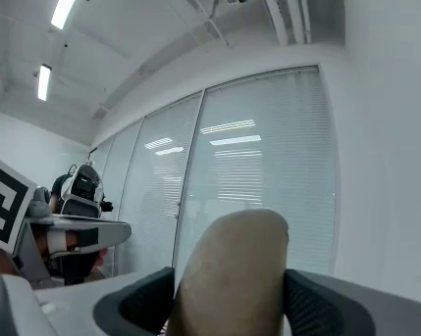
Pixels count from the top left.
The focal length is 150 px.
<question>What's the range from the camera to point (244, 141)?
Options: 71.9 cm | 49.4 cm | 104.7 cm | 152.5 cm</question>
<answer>104.7 cm</answer>
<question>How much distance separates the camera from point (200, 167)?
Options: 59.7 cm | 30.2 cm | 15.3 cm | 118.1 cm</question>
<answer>118.1 cm</answer>
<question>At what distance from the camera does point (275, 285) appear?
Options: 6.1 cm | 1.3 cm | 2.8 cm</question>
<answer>6.1 cm</answer>
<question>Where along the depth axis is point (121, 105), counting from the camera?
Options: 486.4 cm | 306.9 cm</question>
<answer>306.9 cm</answer>
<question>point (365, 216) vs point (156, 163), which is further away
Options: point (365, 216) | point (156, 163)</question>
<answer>point (156, 163)</answer>
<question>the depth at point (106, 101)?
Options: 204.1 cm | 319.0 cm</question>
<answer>319.0 cm</answer>
